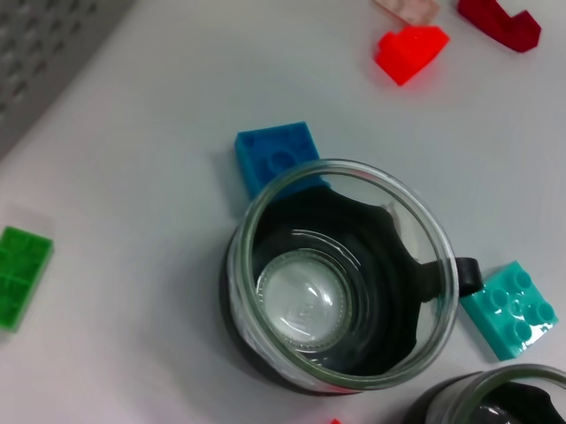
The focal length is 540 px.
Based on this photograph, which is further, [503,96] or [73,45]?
[503,96]

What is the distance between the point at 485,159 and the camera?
263 mm

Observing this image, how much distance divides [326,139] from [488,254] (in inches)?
3.51

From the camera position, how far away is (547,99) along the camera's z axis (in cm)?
29.1

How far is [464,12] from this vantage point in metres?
0.295

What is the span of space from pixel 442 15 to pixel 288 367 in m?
0.218

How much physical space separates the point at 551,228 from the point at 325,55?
5.35 inches

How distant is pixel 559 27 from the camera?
316mm

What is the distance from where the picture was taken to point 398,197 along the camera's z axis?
0.197m

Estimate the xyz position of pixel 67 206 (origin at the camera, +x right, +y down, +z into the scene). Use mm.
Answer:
(-77, -3, 198)

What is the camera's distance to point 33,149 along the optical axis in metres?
0.202

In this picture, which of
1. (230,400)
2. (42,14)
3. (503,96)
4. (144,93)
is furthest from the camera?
(503,96)

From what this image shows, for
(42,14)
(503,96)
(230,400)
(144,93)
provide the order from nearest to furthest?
(42,14) → (230,400) → (144,93) → (503,96)

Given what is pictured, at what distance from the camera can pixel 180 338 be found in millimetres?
192

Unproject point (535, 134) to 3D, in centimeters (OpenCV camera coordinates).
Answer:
(13.2, -4.1, 27.9)

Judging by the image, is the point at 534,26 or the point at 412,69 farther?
the point at 534,26

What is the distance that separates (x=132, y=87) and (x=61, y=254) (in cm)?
7.6

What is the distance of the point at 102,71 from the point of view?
222 millimetres

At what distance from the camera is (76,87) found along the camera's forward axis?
8.51 inches

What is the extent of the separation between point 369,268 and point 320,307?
0.025m

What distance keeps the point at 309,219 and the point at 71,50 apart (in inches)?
4.20

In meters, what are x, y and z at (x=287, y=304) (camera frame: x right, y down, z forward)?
(0.004, 0.034, 0.207)
